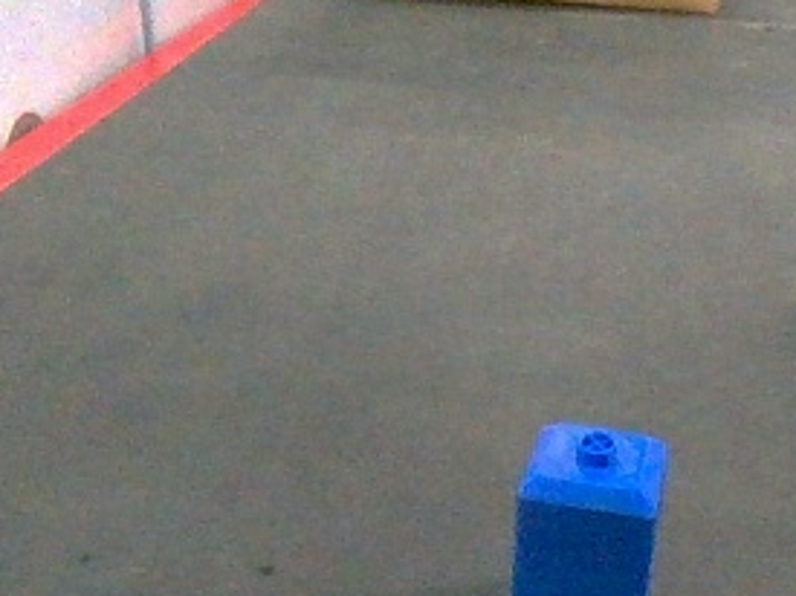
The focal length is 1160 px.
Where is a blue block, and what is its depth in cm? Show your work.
Position in the image: (589, 496)
Opposite edges: (516, 538), (654, 555)
Size in the image = √((654 − 516)² + (555 − 538)²) = 139 px
Actual size ≈ 4.6 cm
Distance = focal length × actual size ÷ size in the image = 1160 × 4.6 ÷ 139 = 38.4 cm
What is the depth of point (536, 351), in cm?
62.1
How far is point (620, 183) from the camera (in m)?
0.862
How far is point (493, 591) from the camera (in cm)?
44.2
